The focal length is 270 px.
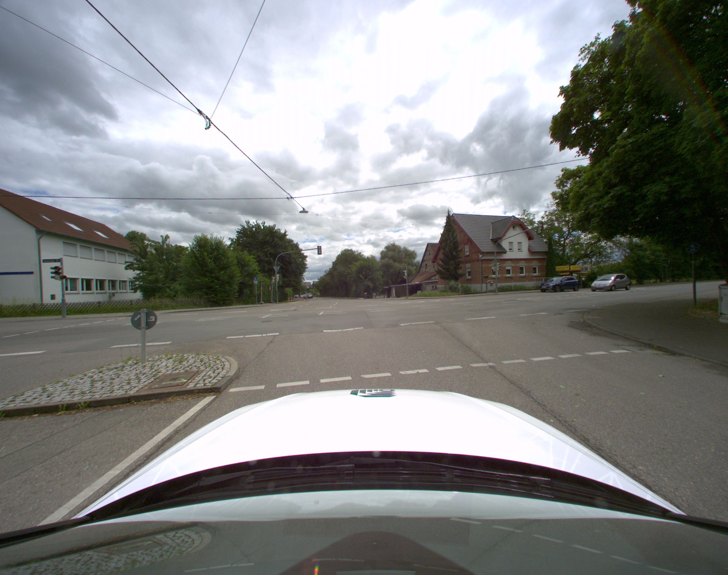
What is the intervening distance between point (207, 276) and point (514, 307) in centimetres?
2594

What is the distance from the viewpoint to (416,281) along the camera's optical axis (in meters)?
56.3

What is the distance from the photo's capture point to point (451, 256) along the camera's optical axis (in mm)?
33408

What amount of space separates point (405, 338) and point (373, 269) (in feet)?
137

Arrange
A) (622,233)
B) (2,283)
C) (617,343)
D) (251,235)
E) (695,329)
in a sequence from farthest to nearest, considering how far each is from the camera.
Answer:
(251,235)
(2,283)
(622,233)
(695,329)
(617,343)

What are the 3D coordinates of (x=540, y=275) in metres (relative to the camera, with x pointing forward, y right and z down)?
(34.74, 21.83, -1.35)

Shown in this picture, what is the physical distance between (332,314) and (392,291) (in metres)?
35.9

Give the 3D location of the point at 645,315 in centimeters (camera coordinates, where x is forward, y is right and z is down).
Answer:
(963, 978, 105)

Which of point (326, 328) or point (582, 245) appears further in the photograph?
point (582, 245)

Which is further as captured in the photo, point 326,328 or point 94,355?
point 326,328

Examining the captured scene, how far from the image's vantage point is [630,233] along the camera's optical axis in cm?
1236

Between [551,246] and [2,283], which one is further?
[551,246]

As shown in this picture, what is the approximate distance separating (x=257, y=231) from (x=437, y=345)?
4805 cm

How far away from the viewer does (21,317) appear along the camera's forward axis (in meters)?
18.0

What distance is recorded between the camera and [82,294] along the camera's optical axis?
27.1 meters

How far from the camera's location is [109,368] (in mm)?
4919

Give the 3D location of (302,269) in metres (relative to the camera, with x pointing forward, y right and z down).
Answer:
(53.35, -13.10, -3.17)

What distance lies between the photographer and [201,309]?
69.6ft

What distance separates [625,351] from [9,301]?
3787 centimetres

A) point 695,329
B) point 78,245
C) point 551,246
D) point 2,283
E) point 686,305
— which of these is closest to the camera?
point 695,329

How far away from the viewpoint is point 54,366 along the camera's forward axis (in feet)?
19.5

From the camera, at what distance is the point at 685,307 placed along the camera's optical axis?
10.9 meters

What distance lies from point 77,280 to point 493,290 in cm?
4283
